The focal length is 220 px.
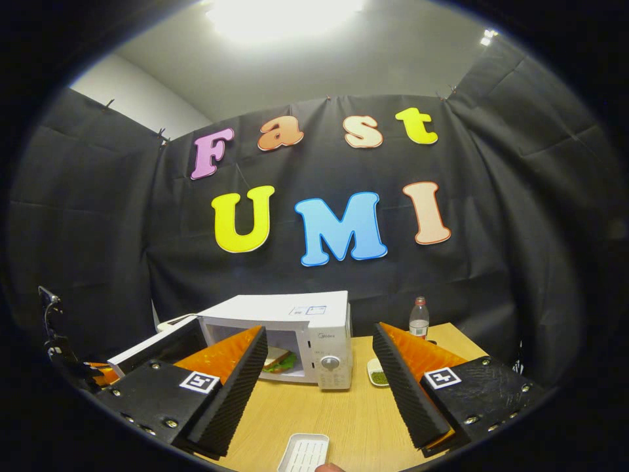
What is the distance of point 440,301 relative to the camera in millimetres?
696

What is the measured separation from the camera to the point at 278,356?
0.490 metres

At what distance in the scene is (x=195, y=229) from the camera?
3.009 ft

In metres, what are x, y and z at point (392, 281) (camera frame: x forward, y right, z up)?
(0.755, 0.299, -0.198)

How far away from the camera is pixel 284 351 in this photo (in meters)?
0.525

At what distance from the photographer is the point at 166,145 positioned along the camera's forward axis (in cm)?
104.8

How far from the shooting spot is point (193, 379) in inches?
2.22

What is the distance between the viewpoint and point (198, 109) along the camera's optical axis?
1868 mm

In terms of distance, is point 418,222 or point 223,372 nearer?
point 223,372

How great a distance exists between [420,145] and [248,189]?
0.842 metres

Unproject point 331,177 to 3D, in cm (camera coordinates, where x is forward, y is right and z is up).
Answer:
(86.0, 7.3, 27.9)

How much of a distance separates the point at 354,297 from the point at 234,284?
51.2 centimetres

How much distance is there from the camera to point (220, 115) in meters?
2.061

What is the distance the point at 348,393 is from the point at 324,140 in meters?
1.073

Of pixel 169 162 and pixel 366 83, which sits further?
pixel 366 83

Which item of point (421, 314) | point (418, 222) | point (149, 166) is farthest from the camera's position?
point (149, 166)

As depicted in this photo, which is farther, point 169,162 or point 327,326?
point 169,162

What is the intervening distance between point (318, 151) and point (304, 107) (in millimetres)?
362

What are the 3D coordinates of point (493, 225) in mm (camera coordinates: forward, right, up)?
(673, 775, 56)

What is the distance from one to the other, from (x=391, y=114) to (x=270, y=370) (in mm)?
1306

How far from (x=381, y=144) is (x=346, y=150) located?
171mm

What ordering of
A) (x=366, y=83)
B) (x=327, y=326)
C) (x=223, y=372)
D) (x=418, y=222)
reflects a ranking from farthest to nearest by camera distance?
1. (x=366, y=83)
2. (x=418, y=222)
3. (x=327, y=326)
4. (x=223, y=372)

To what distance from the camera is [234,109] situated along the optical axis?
6.608 feet
